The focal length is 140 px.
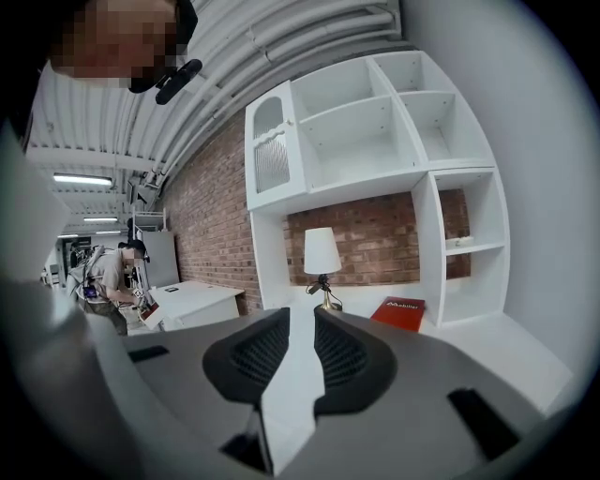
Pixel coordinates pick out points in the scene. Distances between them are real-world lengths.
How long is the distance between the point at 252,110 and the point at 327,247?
839 mm

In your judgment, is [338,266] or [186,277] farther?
[186,277]

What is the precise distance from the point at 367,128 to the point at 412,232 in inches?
21.67

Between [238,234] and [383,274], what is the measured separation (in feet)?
3.58

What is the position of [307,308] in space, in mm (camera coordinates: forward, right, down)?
(663, 27, 354)

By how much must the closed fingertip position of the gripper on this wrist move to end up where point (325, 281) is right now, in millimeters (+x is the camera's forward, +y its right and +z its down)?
(479, 106, 134)

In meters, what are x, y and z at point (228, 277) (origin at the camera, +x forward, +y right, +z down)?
(1.237, -0.708, 0.372)

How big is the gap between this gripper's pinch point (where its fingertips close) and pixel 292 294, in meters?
0.76

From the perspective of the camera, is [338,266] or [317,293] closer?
[338,266]

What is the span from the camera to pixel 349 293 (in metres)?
0.68

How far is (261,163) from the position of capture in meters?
0.58

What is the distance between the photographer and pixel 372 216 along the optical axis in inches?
26.91

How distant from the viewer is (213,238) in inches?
52.22

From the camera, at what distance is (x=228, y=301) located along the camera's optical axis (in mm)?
997

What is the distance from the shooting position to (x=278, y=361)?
8.9cm

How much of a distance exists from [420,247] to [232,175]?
1444 mm

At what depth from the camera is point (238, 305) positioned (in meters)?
1.20

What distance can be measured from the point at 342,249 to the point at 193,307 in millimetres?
1062

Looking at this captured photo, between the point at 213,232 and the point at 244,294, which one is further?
the point at 213,232

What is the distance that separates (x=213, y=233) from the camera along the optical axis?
132.2 cm

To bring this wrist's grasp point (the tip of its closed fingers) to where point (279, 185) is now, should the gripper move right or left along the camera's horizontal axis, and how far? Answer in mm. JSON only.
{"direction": "left", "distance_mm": 84}

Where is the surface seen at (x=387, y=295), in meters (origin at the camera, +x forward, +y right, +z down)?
(0.586, 0.403, 0.274)

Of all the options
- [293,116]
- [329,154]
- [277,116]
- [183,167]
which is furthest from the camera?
[183,167]

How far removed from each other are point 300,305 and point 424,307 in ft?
1.93

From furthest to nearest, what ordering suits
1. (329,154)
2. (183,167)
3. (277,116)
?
(183,167) → (329,154) → (277,116)

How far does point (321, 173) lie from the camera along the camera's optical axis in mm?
692

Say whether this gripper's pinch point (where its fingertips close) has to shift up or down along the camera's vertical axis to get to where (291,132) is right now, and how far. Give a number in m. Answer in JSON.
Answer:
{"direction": "up", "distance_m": 0.486}
